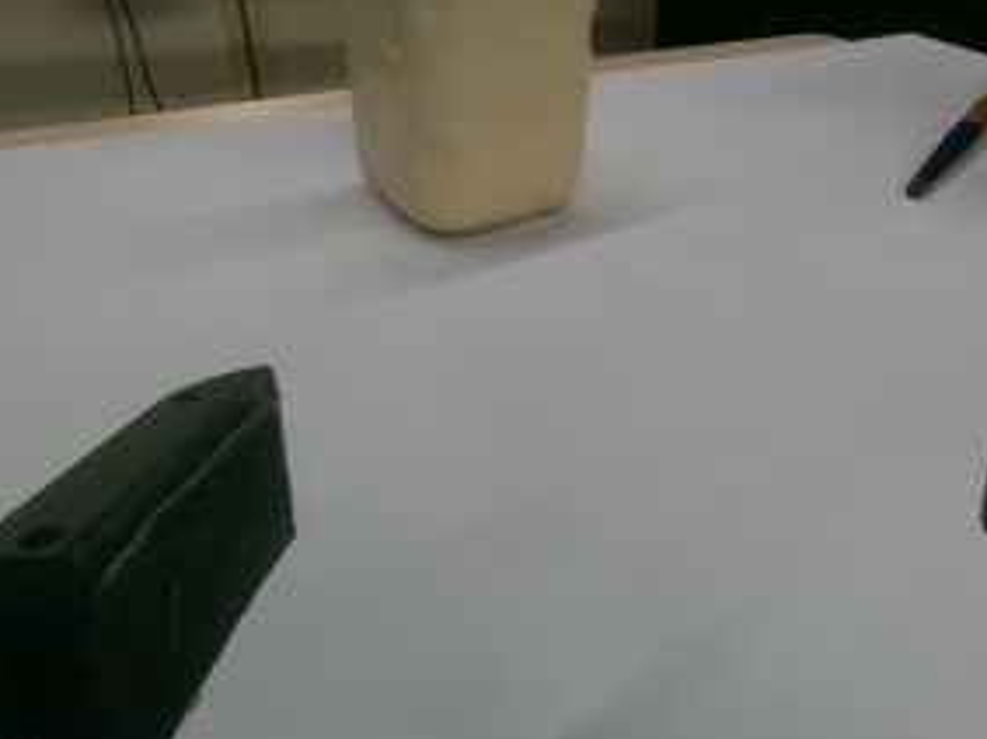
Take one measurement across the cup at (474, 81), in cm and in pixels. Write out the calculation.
Actual size ≈ 9.5 cm
Opposite edges: (350, 81), (587, 81)
Size in the image = 587 - 350 = 237 px
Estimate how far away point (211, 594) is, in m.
0.074
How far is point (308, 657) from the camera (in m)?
0.158
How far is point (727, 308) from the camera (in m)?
0.280
